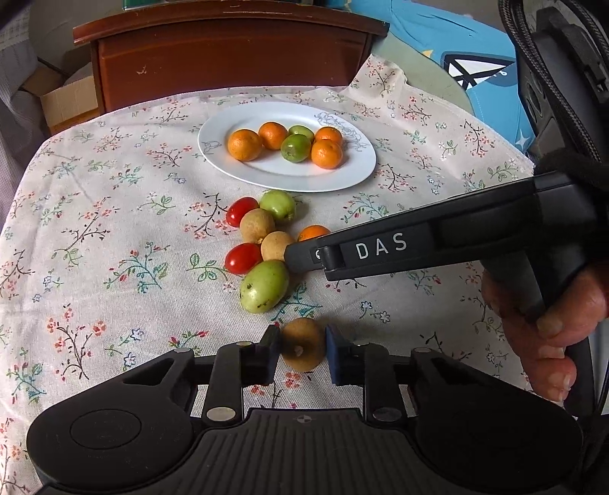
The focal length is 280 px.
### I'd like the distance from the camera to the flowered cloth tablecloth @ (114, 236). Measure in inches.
7.7 inches

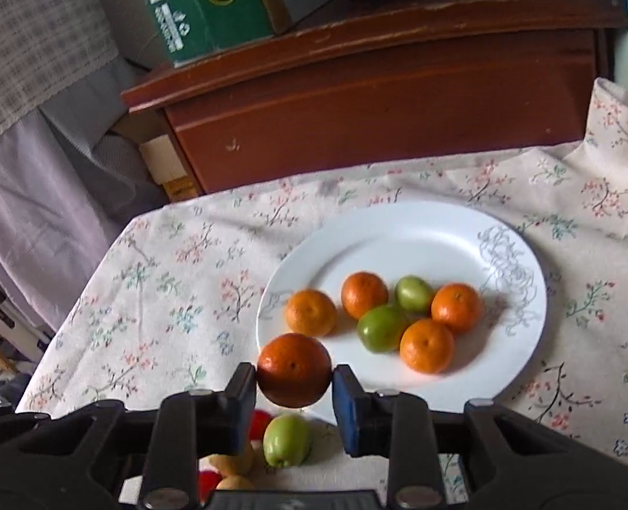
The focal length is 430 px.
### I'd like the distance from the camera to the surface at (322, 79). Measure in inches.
14.4 inches

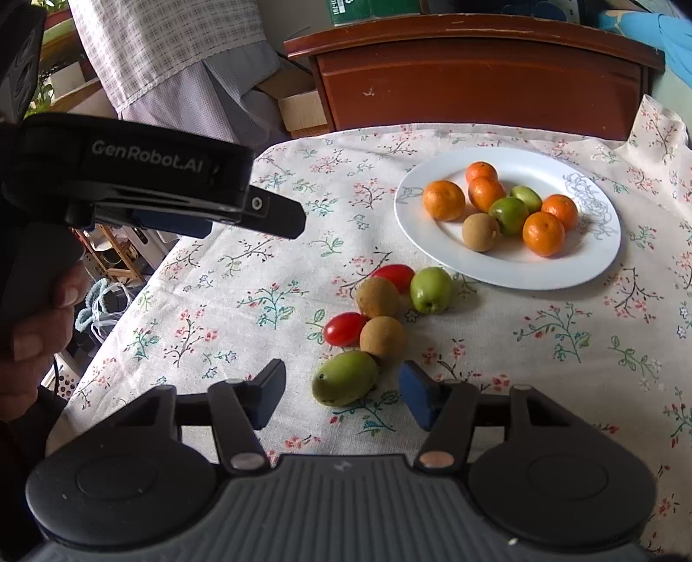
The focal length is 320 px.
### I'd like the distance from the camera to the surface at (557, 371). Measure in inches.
5.9 inches

